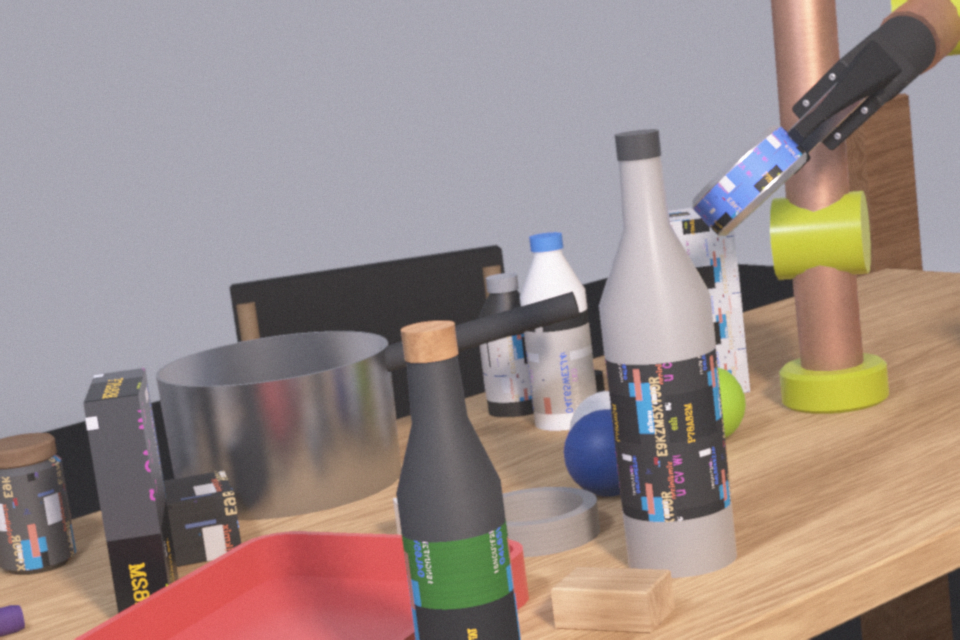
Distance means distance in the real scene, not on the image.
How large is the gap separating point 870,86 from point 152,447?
57.8cm

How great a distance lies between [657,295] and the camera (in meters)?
1.270

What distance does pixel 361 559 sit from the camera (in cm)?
137.2

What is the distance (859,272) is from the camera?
1677 millimetres

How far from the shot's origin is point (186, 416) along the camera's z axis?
157.9 cm

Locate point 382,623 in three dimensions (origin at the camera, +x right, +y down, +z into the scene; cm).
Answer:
(-6.5, 20.2, 127.6)

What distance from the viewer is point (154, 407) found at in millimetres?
6166

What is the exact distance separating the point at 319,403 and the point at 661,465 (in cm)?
37.2

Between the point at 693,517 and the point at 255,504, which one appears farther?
the point at 255,504

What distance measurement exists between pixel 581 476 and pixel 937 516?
27.8 centimetres

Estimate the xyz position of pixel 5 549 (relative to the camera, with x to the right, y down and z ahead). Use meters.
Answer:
(-0.370, 0.179, 1.493)

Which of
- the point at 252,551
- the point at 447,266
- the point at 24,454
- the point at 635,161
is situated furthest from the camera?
the point at 447,266

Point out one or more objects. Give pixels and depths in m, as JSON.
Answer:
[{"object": "block", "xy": [613, 599], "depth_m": 1.210}, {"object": "box", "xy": [130, 485], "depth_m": 1.326}]

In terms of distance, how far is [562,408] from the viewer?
1.736 metres

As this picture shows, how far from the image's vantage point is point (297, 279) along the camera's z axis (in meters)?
2.894

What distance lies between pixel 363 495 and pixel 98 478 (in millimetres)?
322

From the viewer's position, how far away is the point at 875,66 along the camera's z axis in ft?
4.561

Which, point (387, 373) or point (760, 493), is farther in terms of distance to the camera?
point (387, 373)
